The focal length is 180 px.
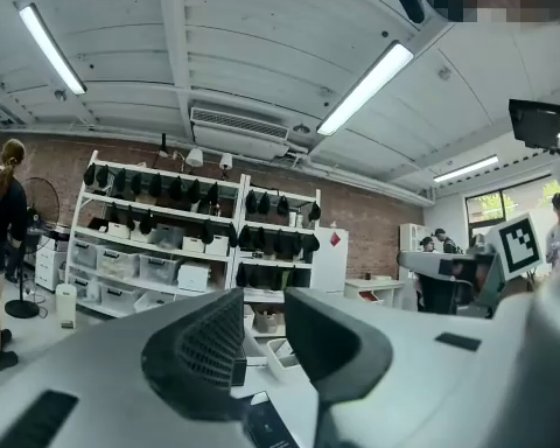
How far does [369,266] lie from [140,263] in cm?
406.0

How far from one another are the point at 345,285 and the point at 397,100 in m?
2.836

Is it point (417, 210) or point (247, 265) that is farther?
point (417, 210)

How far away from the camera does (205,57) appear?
128.1cm

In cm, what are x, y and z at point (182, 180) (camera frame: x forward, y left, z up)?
(191.2, 118.8, 51.8)

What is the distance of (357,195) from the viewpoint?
3660 millimetres

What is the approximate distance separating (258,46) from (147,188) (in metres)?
2.061

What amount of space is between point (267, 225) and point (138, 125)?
10.067ft

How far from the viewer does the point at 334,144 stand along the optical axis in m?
2.798

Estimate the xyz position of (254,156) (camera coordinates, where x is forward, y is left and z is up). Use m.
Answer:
(2.826, 0.419, 1.139)

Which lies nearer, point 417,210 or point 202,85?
point 202,85

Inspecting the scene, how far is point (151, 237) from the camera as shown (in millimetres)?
1776

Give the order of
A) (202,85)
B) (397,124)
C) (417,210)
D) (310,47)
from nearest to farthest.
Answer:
(310,47) < (202,85) < (397,124) < (417,210)

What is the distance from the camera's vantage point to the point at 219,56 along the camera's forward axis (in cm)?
128.2

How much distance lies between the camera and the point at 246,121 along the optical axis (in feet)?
6.791

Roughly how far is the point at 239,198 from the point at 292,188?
132.8cm

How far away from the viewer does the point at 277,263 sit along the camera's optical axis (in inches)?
86.39

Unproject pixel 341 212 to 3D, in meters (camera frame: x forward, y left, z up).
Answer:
(3.473, -1.229, 0.207)

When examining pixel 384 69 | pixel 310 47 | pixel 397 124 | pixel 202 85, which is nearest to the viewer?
pixel 384 69

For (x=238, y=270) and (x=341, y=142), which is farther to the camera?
(x=341, y=142)

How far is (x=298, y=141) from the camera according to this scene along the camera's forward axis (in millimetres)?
2847

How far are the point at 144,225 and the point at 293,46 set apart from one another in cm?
247.9

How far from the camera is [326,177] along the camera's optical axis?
3182mm
